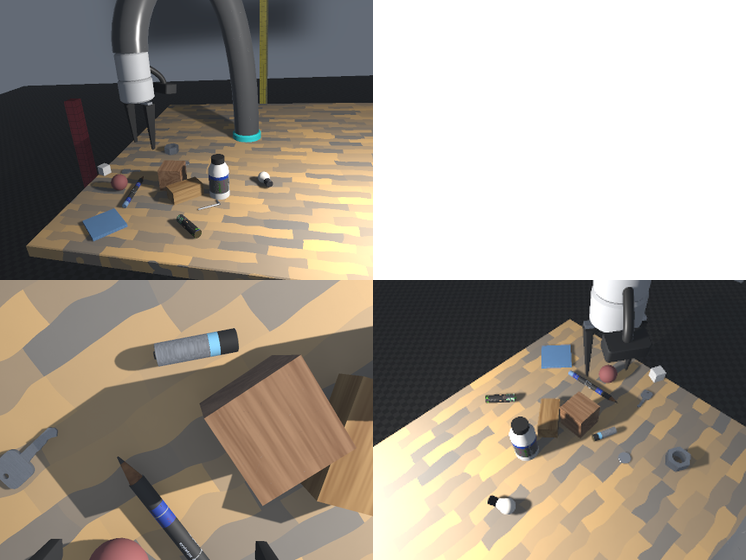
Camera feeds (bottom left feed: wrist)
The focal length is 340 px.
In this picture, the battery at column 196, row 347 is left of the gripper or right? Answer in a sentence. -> From the hand's current position, the battery at column 196, row 347 is to the right.
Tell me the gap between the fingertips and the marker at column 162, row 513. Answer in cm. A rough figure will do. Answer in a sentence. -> The marker at column 162, row 513 lies roughly 10 cm from the fingertips.
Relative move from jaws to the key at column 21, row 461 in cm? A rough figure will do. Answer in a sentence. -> The fingertips will meet the key at column 21, row 461 after a gripper-frame move of 10 cm to the left, 0 cm up and 10 cm forward.
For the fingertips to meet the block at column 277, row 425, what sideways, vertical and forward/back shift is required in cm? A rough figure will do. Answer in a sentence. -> My fingers reach the block at column 277, row 425 once I move 5 cm to the right, 4 cm up and 5 cm forward.
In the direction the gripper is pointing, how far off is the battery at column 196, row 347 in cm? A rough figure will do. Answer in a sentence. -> The approach depth from the fingertips to the battery at column 196, row 347 is about 9 cm.
